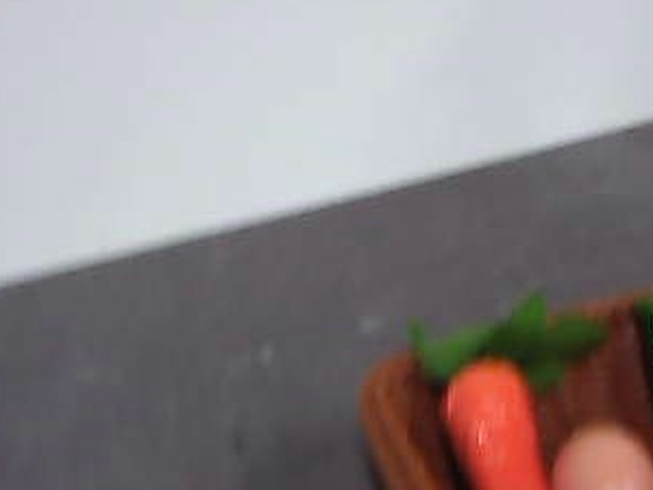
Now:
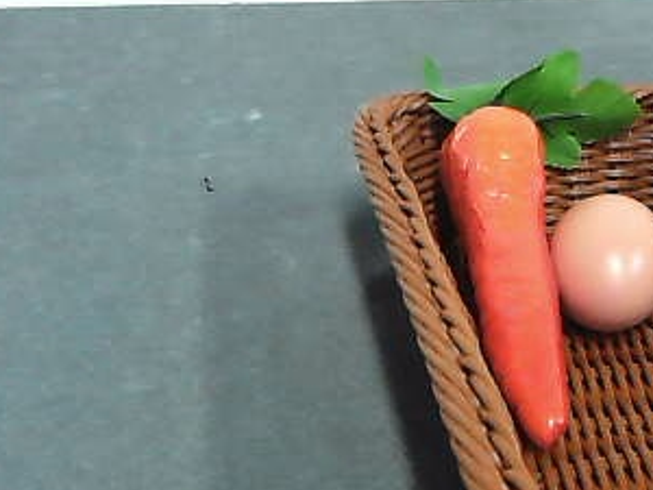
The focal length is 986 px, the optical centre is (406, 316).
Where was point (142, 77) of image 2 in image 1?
[160, 332]
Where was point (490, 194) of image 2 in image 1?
[489, 457]
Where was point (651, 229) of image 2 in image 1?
[637, 453]
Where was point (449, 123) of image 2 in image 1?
[441, 377]
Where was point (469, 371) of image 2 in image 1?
out of view
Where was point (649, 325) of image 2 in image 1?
out of view
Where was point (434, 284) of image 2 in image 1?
out of view
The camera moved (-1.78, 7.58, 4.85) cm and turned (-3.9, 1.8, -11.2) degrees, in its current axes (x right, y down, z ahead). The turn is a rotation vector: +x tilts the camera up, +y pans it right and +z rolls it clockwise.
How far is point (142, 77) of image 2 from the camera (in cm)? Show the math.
In image 1: (160, 332)
Lens distortion: small
Without the rotation = (160, 332) rotated by (3.9, -1.8, 11.2) degrees = (134, 213)
Parallax in y = 213 - 77 = 136 px
Pixels from centre = 213 - 316 = -103 px
Depth = (focal length * move down - pixels from centre * move ahead) / parallax = (986 * 7.58 - (-103) * 4.85) / 136 = (7473.88 - (-499.55)) / 136 = 7973.43 / 136 = 58.6 cm
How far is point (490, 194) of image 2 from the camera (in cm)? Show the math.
In image 1: (489, 457)
Lens distortion: small
Without the rotation = (489, 457) rotated by (3.9, -1.8, 11.2) degrees = (435, 400)
Parallax in y = 400 - 194 = 206 px
Pixels from centre = 400 - 316 = 84 px
Depth = (focal length * move down - pixels from centre * move ahead) / parallax = (986 * 7.58 - 84 * 4.85) / 206 = (7473.88 - 407.4) / 206 = 7066.48 / 206 = 34.3 cm
